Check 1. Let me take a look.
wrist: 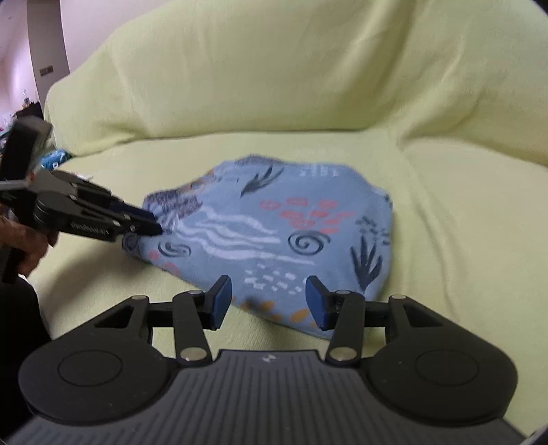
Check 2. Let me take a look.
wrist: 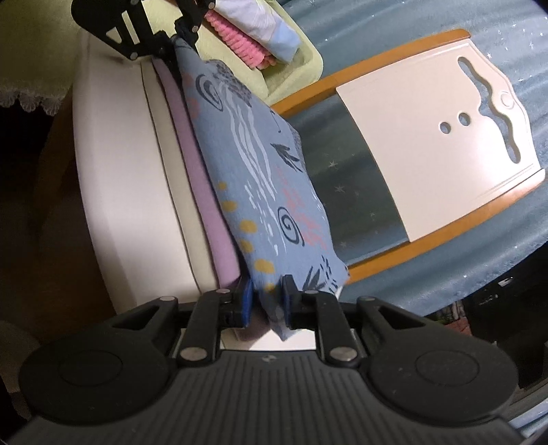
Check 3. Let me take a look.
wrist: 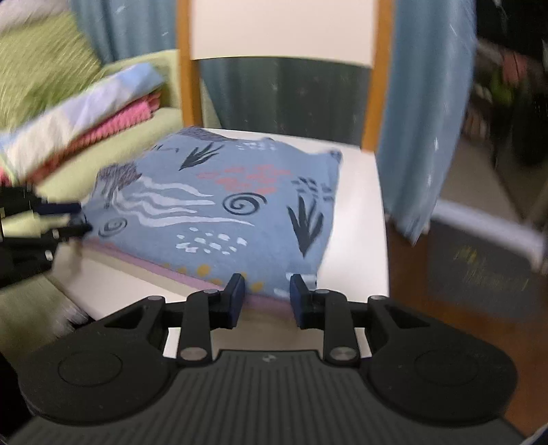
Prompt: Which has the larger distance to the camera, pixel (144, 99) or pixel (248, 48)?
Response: Checking pixel (144, 99) against pixel (248, 48), the farther from the camera turns out to be pixel (144, 99).

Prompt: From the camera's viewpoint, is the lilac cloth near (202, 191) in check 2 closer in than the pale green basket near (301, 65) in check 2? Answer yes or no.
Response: yes

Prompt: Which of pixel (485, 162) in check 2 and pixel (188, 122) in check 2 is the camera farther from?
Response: Comparing pixel (188, 122) in check 2 and pixel (485, 162) in check 2, the more distant object is pixel (485, 162) in check 2.

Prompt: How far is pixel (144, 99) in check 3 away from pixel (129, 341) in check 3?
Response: Going straight from pixel (144, 99) in check 3 to pixel (129, 341) in check 3 covers 0.718 m.

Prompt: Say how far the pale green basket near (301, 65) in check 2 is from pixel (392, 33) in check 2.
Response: A straight line from the pale green basket near (301, 65) in check 2 to pixel (392, 33) in check 2 would be 0.374 m long.

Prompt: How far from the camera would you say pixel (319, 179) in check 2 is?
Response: From where the picture was taken, pixel (319, 179) in check 2 is about 0.792 m away.

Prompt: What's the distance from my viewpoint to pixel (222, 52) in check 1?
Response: From the lens, pixel (222, 52) in check 1 is about 0.455 m away.

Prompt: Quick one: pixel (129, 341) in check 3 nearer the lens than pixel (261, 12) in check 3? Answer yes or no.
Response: yes

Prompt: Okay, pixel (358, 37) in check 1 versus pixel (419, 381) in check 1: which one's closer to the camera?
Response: When pixel (358, 37) in check 1 and pixel (419, 381) in check 1 are compared by distance to the camera, the closer is pixel (419, 381) in check 1.

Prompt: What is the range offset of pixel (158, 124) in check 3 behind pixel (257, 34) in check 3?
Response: Measured from the camera, pixel (158, 124) in check 3 sits behind pixel (257, 34) in check 3 by 0.217 m.

